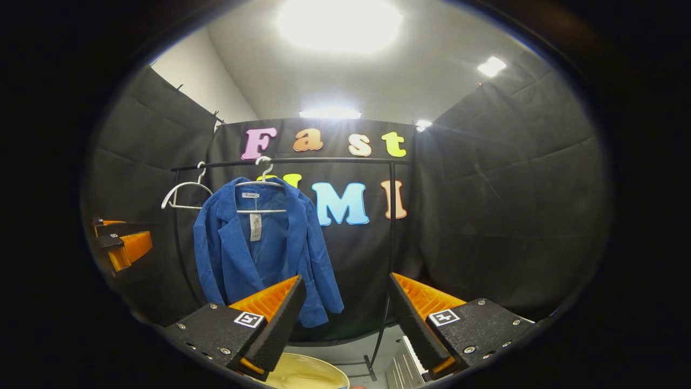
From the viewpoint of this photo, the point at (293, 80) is one hundred eighty-three centimetres away.
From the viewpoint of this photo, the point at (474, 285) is sixty centimetres away.
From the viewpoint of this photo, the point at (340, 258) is one hundred centimetres away.
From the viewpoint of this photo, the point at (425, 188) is one hundred thirteen centimetres away.
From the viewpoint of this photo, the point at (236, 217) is thirty-seven centimetres away.
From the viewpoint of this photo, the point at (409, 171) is one hundred twenty-one centimetres away.
